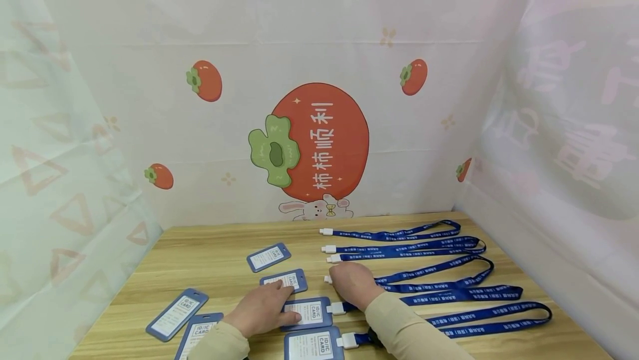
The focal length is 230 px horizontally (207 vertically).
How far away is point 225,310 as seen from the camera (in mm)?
519

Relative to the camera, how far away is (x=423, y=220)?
795mm

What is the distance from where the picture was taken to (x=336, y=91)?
59.2 cm

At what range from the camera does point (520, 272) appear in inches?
23.52

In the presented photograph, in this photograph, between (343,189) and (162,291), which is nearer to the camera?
(162,291)

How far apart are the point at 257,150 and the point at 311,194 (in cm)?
22.5

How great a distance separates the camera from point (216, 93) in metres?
0.55

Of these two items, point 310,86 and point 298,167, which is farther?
point 298,167

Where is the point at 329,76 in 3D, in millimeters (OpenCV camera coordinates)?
(9, -278, 568)

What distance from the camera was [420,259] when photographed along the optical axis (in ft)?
2.09

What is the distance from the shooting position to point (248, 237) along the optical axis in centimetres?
71.3

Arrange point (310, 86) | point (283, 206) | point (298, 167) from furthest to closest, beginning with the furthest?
point (283, 206)
point (298, 167)
point (310, 86)

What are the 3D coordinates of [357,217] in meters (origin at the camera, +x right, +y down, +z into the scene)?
(0.110, 0.144, 0.816)

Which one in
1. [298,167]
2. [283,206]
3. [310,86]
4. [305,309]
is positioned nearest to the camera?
[305,309]

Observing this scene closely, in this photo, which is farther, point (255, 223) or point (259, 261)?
point (255, 223)

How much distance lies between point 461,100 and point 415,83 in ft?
0.48

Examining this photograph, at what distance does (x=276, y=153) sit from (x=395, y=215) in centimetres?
48.0

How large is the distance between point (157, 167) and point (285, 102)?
40.6 centimetres

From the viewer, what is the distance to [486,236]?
0.70 meters

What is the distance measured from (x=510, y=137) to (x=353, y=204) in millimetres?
482

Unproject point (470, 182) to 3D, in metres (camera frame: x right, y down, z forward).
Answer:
(0.478, 0.009, 0.774)

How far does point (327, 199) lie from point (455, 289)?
422mm

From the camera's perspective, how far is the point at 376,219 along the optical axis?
0.81m
